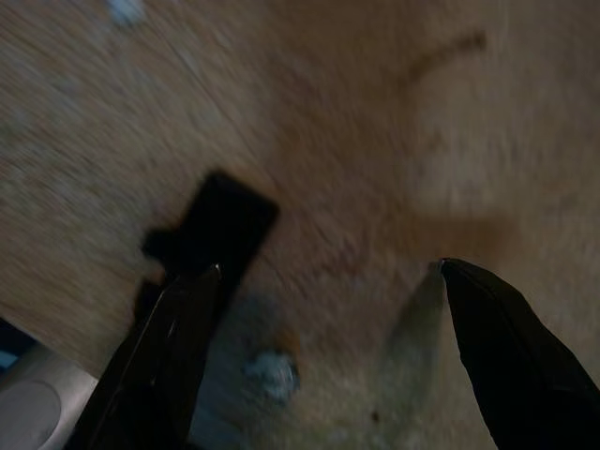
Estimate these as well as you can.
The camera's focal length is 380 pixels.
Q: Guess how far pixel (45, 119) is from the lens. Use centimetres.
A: Seen from the camera, pixel (45, 119) lies at a depth of 11.3 centimetres.
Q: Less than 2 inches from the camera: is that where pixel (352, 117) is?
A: nope
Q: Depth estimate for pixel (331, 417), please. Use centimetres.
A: The z-distance from the camera to pixel (331, 417) is 12.8 centimetres.
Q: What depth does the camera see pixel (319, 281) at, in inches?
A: The camera sees pixel (319, 281) at a depth of 4.7 inches.
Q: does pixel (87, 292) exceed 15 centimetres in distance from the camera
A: nope
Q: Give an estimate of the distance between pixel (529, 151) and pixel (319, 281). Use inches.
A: The 3D distance between pixel (529, 151) and pixel (319, 281) comes to 2.9 inches.
